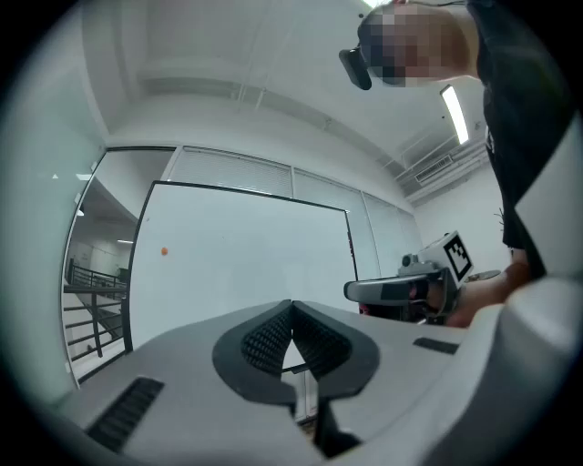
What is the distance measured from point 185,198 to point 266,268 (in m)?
0.527

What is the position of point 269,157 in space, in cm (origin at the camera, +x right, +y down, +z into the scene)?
(-21.7, -75.9, 129.0)

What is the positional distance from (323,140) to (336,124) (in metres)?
0.434

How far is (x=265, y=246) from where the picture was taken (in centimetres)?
66.2

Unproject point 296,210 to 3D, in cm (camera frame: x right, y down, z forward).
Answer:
(3.5, -12.7, 80.1)

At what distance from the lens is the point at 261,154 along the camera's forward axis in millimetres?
1292

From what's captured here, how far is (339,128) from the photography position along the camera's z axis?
1978 millimetres

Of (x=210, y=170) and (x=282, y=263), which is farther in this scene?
(x=210, y=170)

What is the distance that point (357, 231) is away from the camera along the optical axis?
1539mm

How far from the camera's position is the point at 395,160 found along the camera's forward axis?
7.849ft

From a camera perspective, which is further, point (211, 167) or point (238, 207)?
point (211, 167)

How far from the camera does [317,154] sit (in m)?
1.702

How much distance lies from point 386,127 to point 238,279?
10.012 feet

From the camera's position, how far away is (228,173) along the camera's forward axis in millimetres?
1096

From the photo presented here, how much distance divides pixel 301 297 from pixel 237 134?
1.639 meters

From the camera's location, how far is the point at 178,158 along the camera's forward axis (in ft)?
3.036

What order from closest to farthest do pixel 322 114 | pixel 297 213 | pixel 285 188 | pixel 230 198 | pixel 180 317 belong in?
pixel 180 317, pixel 230 198, pixel 297 213, pixel 285 188, pixel 322 114

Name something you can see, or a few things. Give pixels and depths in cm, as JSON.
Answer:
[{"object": "whiteboard", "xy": [245, 265], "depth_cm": 59.6}]
